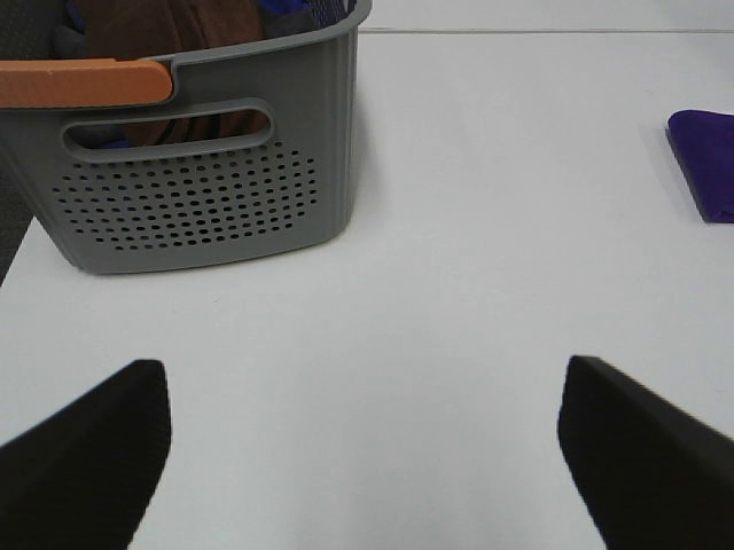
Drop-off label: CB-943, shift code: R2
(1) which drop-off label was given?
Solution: CB-943
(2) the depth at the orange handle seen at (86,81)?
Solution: 28.4 cm
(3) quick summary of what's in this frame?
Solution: A grey plastic basket of brown and blue cloths sits on a white table, with a folded dark purple-blue cloth off to the right and two black gripper fingers at the bottom.
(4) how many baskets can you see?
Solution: There is one basket.
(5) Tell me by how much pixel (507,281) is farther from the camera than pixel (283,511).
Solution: 11.1 cm
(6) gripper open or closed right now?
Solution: The gripper is open.
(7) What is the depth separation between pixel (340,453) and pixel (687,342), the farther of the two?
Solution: 5.7 cm
